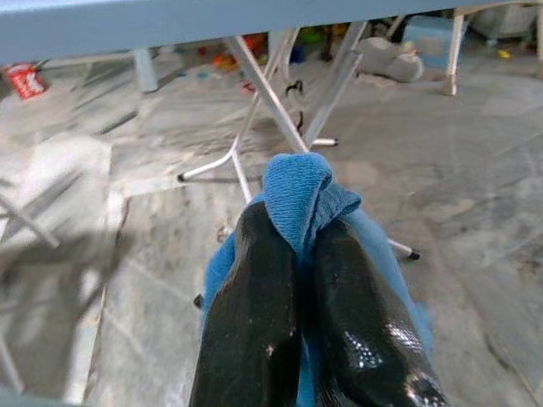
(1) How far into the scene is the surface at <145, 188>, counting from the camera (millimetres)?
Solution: 1194 mm.
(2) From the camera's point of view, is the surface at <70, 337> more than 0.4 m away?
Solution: Yes.
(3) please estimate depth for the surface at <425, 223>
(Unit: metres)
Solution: 1.030 m.
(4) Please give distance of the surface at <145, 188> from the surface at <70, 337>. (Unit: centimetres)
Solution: 51.7 cm.
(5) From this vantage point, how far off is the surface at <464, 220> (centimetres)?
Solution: 103.3 cm.
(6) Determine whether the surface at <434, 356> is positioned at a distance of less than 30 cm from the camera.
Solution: No.
